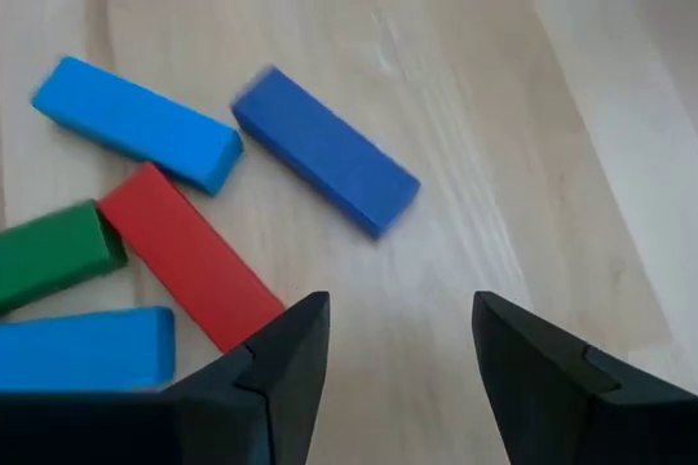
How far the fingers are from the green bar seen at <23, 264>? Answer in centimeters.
Around 12.9 cm

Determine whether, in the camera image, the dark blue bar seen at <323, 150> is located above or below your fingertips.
Above

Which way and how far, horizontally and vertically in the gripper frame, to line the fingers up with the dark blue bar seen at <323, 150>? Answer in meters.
0.024 m to the left and 0.031 m up

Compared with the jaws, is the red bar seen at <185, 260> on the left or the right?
Left

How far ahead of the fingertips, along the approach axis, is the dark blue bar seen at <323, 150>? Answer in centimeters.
Around 5.9 cm

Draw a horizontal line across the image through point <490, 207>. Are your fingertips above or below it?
Below

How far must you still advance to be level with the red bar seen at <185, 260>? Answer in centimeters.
Around 3.5 cm

